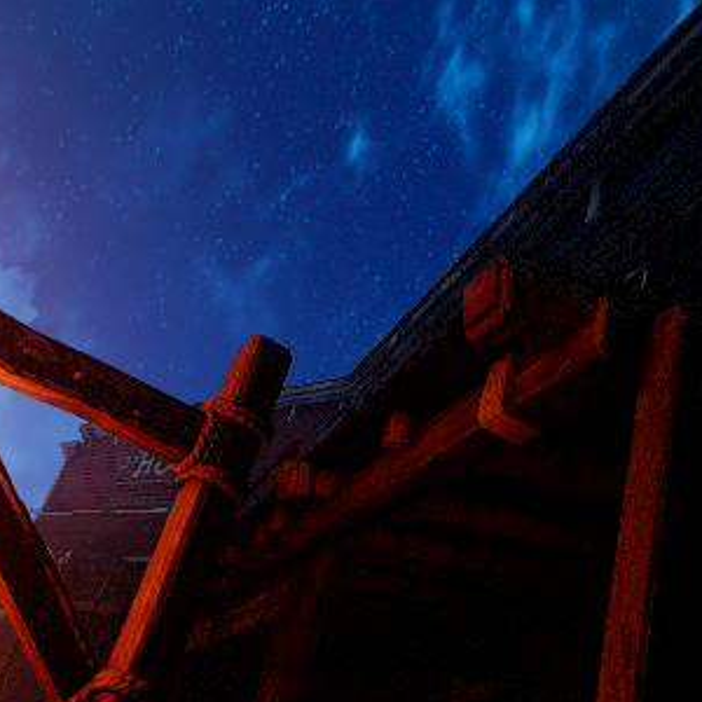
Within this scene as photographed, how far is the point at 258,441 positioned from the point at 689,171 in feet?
18.2

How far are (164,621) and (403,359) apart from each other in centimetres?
972

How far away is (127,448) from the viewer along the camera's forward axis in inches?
1061

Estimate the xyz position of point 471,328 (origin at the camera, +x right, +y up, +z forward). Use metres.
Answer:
(0.35, 0.05, 2.32)

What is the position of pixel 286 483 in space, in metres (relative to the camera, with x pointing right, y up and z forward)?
(-0.34, -0.71, 3.80)

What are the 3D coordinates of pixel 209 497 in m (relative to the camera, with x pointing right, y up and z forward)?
(-0.42, -0.44, 2.12)

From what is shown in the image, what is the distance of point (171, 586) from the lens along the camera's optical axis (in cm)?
196

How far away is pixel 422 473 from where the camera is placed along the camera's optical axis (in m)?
3.02

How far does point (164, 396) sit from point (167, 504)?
2225 centimetres

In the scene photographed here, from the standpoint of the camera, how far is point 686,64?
713cm

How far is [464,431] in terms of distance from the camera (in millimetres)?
2692

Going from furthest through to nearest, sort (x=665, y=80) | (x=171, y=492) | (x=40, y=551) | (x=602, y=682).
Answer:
1. (x=171, y=492)
2. (x=665, y=80)
3. (x=40, y=551)
4. (x=602, y=682)

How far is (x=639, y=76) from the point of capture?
7585 mm

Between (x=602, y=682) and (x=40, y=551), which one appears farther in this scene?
(x=40, y=551)

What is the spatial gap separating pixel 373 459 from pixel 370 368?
8.64 meters

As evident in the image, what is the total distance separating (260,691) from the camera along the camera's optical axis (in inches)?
167

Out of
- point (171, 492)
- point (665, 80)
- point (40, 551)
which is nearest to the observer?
point (40, 551)

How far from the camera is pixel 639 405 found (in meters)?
2.19

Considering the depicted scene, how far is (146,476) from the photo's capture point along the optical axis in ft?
82.0

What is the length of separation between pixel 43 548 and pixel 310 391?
19907 millimetres

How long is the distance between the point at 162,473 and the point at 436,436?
75.1ft

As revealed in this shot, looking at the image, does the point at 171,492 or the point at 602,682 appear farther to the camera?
the point at 171,492

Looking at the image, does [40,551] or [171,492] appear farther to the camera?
[171,492]
